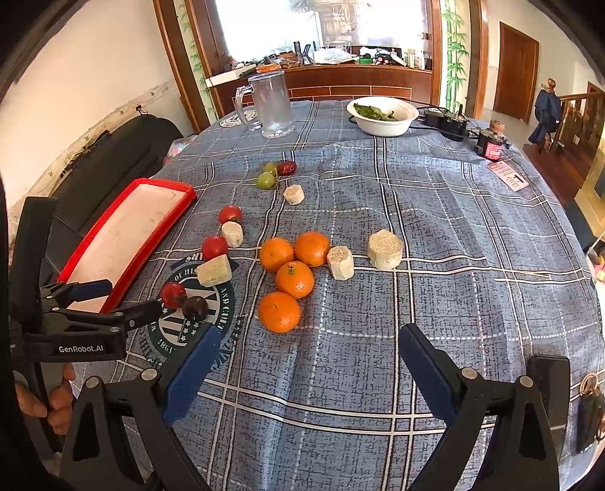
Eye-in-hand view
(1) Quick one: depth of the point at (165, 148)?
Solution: About 103.2 cm.
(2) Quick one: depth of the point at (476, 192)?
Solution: About 28.7 cm.
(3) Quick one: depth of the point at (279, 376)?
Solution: About 17.0 cm.
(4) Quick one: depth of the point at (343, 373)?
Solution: About 17.4 cm.
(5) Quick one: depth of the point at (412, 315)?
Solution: About 19.6 cm.
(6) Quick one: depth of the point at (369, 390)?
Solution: About 16.1 cm.
